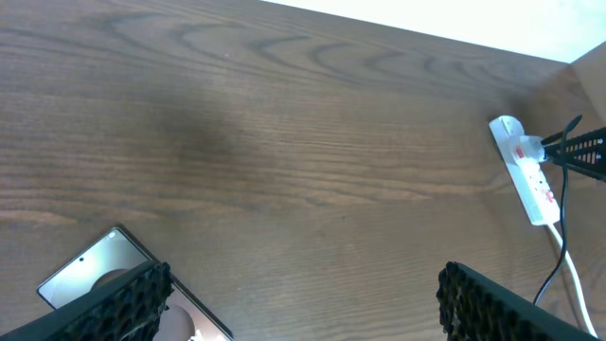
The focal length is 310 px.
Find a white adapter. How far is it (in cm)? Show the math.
Location: (521, 148)
Edge pixels: (508, 116), (552, 223)
Span in pixels = √((552 − 508)² + (223 − 116)²) = 116 px
Real span ≈ 20.3 cm
Depth = focal length × real span ÷ span in pixels = 310 × 20.3 ÷ 116 = 54.2 cm
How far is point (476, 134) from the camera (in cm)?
57.1
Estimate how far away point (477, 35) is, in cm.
67.7
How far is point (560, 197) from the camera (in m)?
0.592
